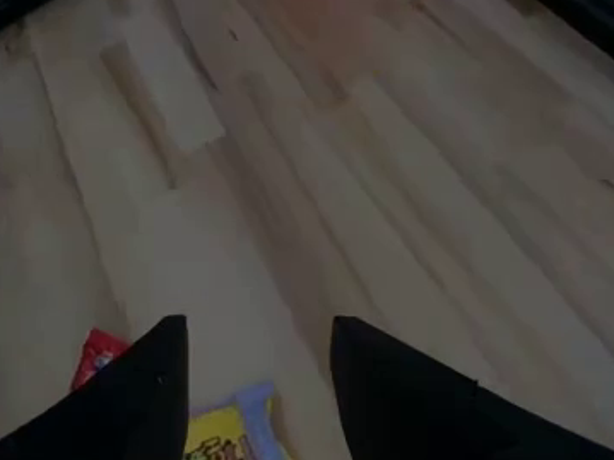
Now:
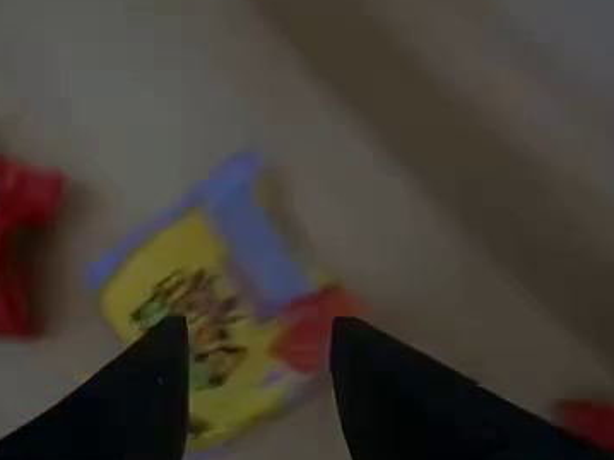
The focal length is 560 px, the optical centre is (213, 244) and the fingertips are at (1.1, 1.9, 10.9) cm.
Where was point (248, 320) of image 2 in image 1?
out of view
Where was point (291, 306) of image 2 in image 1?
out of view
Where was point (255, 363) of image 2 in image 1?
out of view
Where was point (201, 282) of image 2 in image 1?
[227, 446]
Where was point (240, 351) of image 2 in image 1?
out of view
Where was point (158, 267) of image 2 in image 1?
[205, 432]
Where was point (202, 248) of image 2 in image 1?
[231, 427]
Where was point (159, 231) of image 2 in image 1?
[210, 410]
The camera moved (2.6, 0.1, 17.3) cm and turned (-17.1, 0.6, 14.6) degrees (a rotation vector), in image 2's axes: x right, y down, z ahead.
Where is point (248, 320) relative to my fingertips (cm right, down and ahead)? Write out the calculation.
Same point in image 1: out of view, so can't triangulate
Depth by eye ≈ 17.2 cm
Right of the camera = (x − centre x) × depth / focal length = (248 − 213) × 17.2 / 560 = 1.1 cm
Down from the camera = (y − centre y) × depth / focal length = (320 − 244) × 17.2 / 560 = 2.3 cm
Offset = (right, down, depth) − fingertips = (1.1, 2.3, 17.2) − (1.1, 1.9, 10.9) = (0.0, 0.4, 6.3) cm
Between the fingers? no
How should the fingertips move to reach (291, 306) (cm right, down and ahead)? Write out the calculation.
Same point in image 1: out of view, so can't triangulate
Depth by eye ≈ 16.6 cm
Right of the camera = (x − centre x) × depth / focal length = (291 − 213) × 16.6 / 560 = 2.3 cm
Down from the camera = (y − centre y) × depth / focal length = (306 − 244) × 16.6 / 560 = 1.8 cm
Offset = (right, down, depth) − fingertips = (2.3, 1.8, 16.6) − (1.1, 1.9, 10.9) = (1.2, -0.1, 5.7) cm
Between the fingers? no
